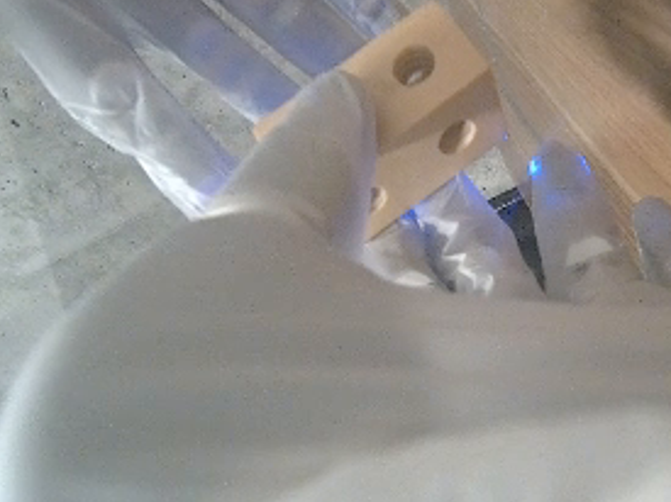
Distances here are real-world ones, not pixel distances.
Input: distance the spot at pixel (579, 237) and the spot at pixel (464, 3)
Output: 55.2 centimeters
Input: Using depth, how far is the spot at pixel (455, 152) from the spot at pixel (157, 222)?
Output: 84.1 centimeters
Input: depth of the spot at pixel (157, 222)
Output: 93.5 centimeters
Input: Which is farther out, the spot at pixel (464, 3) or the spot at pixel (81, 130)?
Output: The spot at pixel (81, 130)
Input: I'd like the distance from the camera to the spot at pixel (115, 86).
Output: 17.5 centimeters
